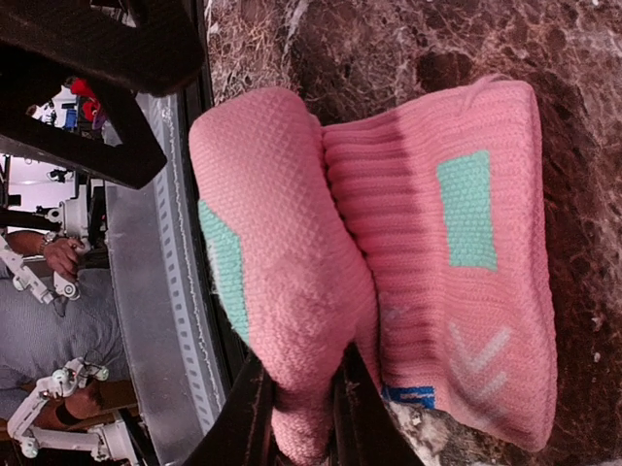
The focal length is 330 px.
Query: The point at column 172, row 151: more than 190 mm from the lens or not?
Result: Yes
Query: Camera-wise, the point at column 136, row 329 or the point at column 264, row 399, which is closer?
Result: point at column 264, row 399
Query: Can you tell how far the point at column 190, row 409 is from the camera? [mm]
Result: 268
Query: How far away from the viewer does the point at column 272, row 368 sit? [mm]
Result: 67
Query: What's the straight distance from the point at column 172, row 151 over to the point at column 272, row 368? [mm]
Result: 212
